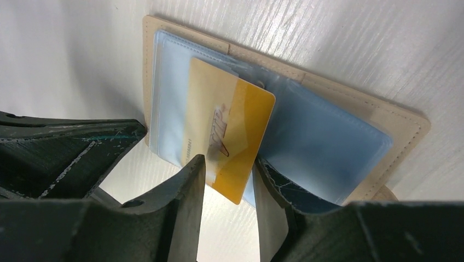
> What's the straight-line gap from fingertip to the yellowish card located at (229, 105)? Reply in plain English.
The yellowish card located at (229, 105) is 3.7cm away.
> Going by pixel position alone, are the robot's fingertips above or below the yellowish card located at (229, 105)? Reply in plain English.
In the picture, the robot's fingertips are below the yellowish card located at (229, 105).
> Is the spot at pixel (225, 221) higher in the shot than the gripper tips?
No.
